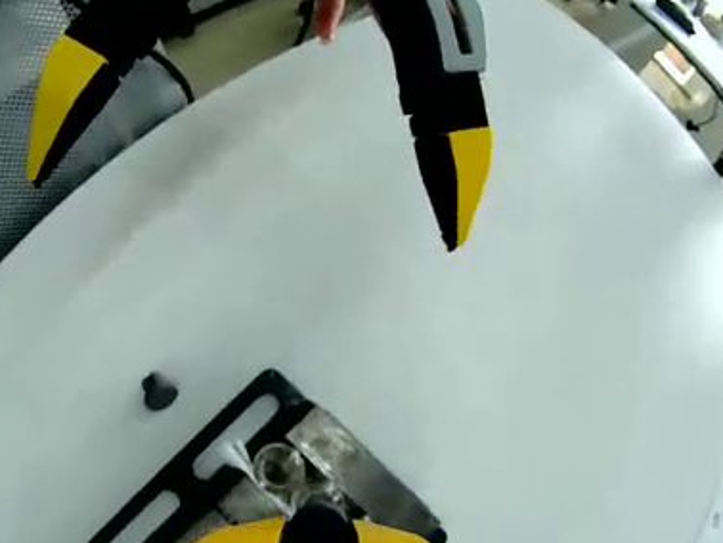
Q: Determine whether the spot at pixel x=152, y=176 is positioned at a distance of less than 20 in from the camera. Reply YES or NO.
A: YES.
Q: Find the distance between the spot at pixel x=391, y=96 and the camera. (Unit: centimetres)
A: 29.3 cm from the camera.
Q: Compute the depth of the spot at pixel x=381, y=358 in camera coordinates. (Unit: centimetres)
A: Roughly 21.5 cm.
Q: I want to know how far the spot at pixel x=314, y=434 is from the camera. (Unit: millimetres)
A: 154 mm from the camera.
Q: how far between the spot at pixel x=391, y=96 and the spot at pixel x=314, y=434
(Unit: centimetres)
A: 24.9 cm or so.
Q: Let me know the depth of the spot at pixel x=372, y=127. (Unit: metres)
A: Looks like 0.275 m.
